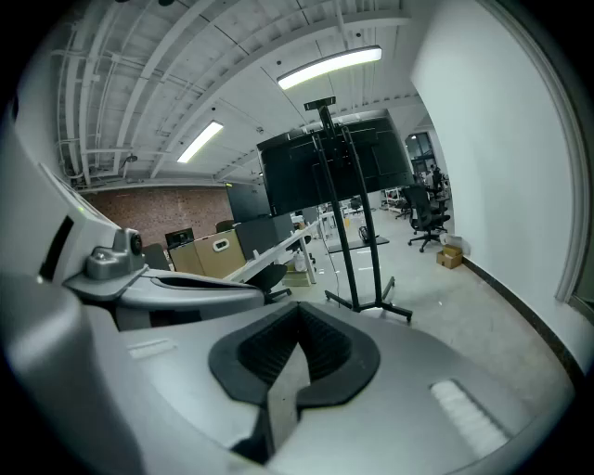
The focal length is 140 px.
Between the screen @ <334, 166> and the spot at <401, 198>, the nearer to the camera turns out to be the screen @ <334, 166>.
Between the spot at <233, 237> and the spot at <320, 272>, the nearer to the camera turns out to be the spot at <233, 237>.
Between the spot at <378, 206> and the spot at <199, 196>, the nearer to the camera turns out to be the spot at <199, 196>.
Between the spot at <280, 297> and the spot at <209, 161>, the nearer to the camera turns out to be the spot at <280, 297>.
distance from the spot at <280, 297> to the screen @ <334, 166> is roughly 1.54 m
